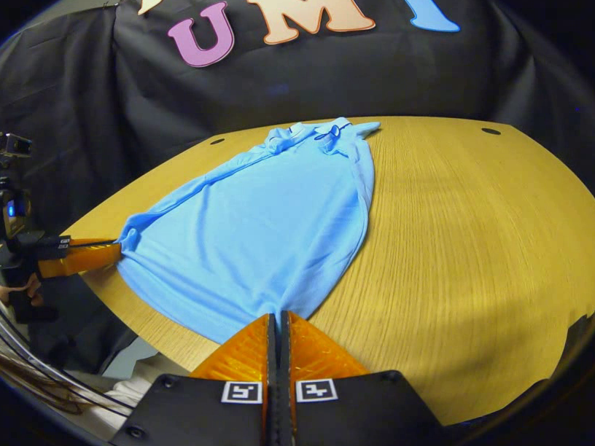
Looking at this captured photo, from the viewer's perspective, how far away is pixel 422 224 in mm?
207

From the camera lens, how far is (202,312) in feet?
0.548

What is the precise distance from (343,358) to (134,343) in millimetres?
1222

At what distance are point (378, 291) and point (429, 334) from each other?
2.19 inches

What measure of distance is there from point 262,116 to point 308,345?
828mm

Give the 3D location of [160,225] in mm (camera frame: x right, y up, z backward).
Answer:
(-200, -5, -299)

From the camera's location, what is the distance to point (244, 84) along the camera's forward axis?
66.6cm

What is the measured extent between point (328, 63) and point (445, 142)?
1.519 ft

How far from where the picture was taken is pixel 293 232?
0.236 m

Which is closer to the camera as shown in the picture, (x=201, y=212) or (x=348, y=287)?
(x=348, y=287)

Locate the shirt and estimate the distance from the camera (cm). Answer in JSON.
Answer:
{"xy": [255, 227], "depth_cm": 25.7}

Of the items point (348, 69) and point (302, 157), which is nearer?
point (302, 157)

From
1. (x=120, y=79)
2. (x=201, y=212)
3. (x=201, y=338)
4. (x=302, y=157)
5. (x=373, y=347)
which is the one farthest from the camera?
(x=120, y=79)

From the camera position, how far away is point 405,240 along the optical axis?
0.195 meters

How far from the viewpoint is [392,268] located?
17.3cm

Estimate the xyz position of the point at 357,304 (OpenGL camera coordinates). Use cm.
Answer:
(4.4, -6.6, -15.3)

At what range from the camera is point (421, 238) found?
192mm

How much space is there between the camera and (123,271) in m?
0.221
